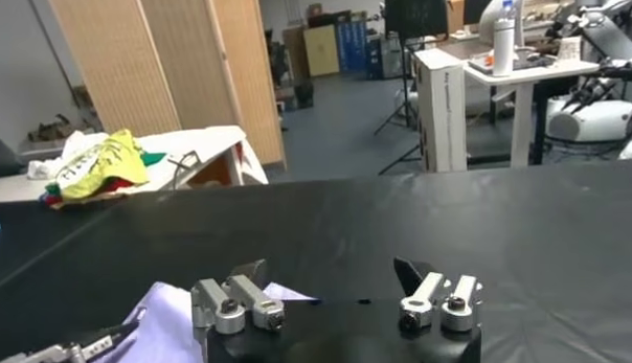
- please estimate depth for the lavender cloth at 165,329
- Close to 36.7cm.
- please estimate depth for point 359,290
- Close to 42.0cm.
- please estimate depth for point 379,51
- Close to 617.5cm.
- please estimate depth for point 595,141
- Close to 233.6cm.
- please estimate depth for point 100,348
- Close to 31.4cm.
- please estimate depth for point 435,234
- Close to 49.2cm.
